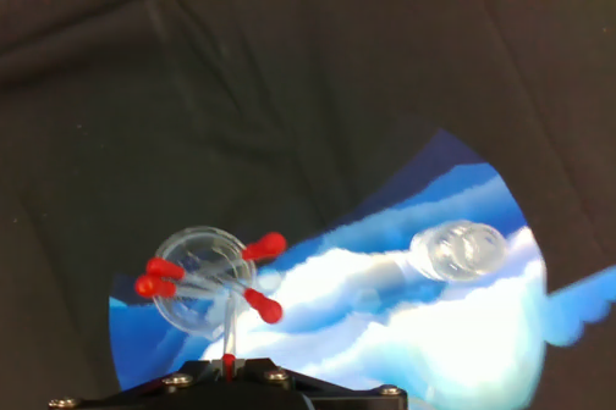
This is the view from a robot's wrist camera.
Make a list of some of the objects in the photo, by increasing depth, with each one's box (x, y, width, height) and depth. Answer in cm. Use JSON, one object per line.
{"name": "clear glass cup", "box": [154, 227, 103, 113], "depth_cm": 38.6}
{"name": "clear glass cup", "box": [409, 221, 98, 61], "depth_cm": 41.0}

